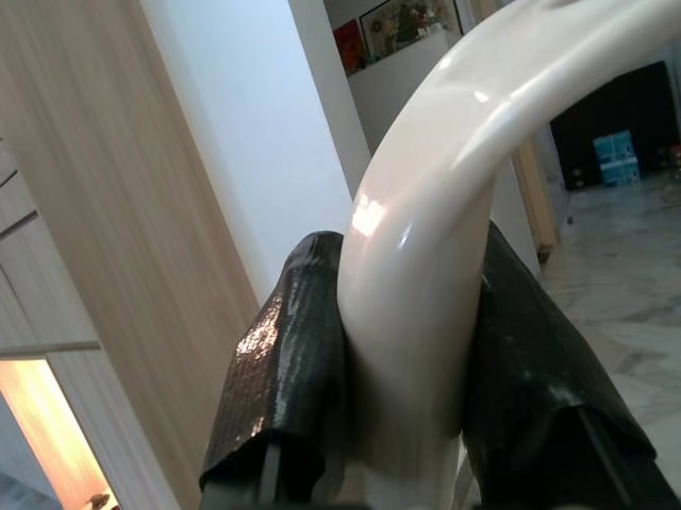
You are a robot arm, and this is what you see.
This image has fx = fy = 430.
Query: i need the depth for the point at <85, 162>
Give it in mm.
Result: About 937 mm.
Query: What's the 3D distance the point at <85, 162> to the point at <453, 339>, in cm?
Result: About 106.6 cm.
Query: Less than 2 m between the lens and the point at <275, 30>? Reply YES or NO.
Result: YES.
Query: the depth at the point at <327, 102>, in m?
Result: About 0.947 m.
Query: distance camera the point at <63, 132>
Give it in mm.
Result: About 913 mm.
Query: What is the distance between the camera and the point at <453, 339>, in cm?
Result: About 6.1 cm.
